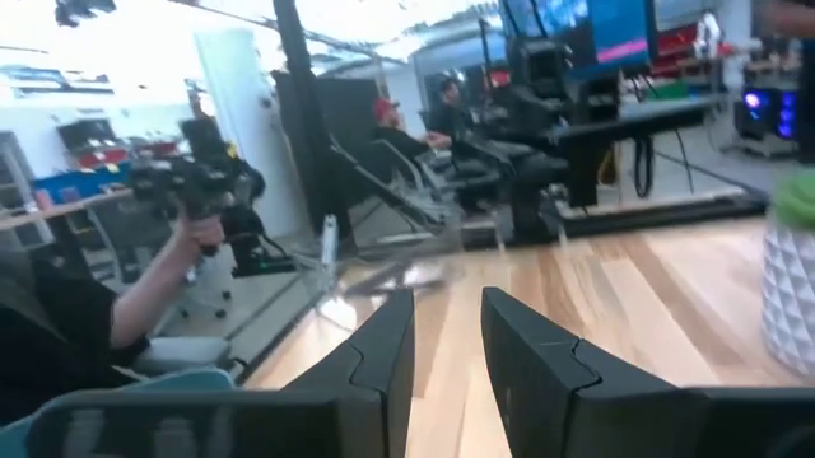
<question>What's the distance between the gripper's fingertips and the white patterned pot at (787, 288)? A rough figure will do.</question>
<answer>37 centimetres</answer>
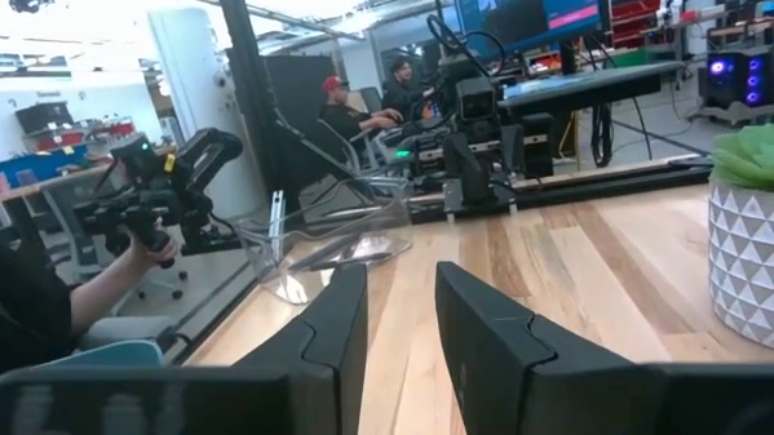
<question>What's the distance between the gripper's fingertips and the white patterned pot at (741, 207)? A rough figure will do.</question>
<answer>34 centimetres</answer>
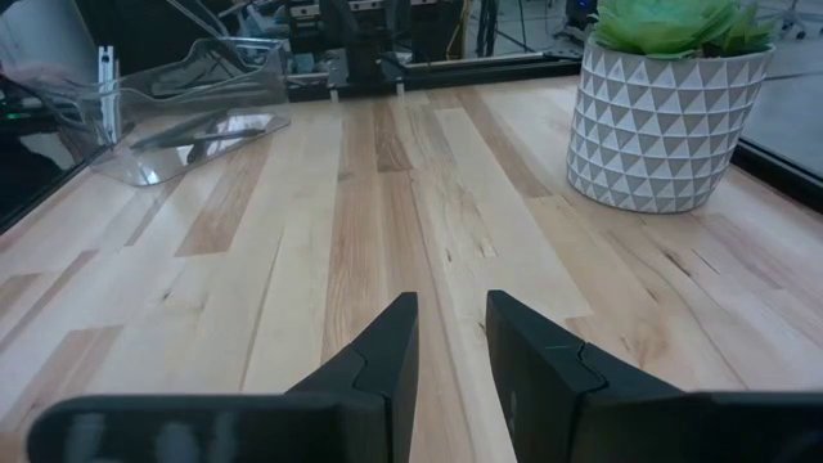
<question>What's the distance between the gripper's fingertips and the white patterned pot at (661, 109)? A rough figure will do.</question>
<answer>28 centimetres</answer>
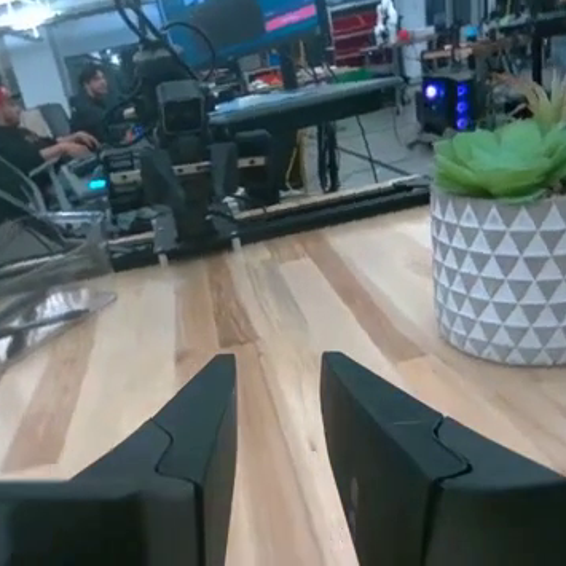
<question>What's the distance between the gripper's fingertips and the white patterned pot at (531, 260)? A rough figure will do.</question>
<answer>30 centimetres</answer>
